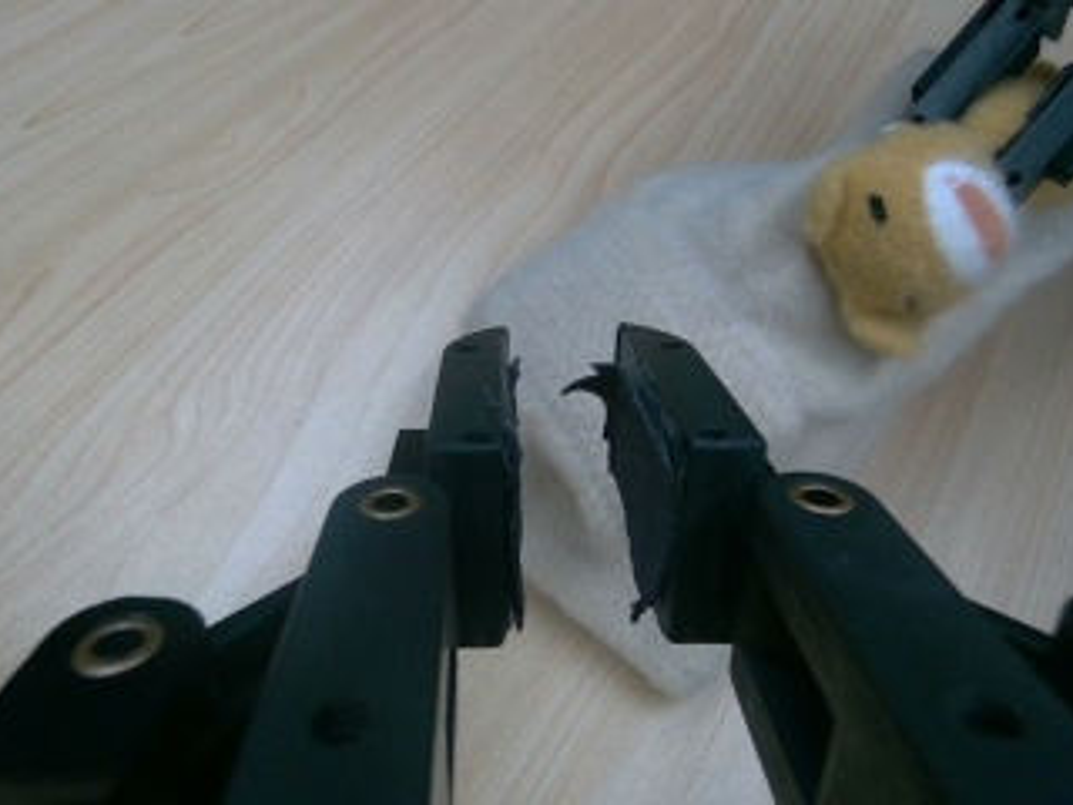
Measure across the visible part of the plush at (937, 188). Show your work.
Real size ≈ 3.3 cm
Opposite edges: (884, 135), (1005, 256)
Apparent size = √((1005 - 884)² + (256 - 135)²) = 171 px
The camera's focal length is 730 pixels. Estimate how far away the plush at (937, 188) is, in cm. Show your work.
Depth = focal length · real size / apparent size = 730 · 3.3 / 171 = 14.1 cm
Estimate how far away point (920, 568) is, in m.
0.06
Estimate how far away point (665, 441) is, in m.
0.09
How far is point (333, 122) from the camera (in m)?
0.28
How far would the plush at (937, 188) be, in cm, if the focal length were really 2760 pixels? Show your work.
Depth = focal length · real size / apparent size = 2760 · 3.3 / 171 = 53.3 cm
